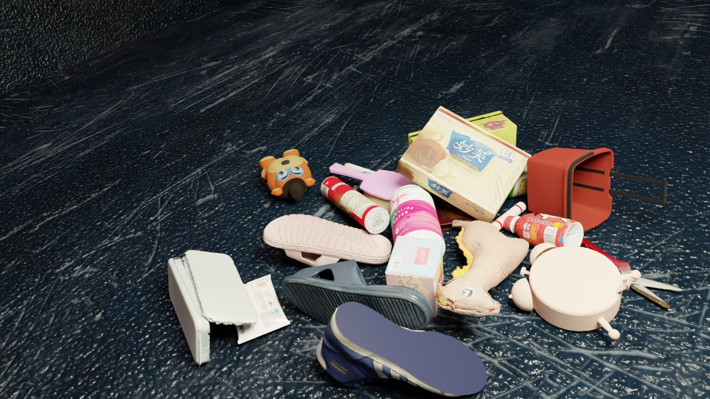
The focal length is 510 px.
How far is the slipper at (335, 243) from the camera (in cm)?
95.5
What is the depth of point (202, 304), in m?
0.807
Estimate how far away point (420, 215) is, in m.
0.904
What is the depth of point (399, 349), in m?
0.677
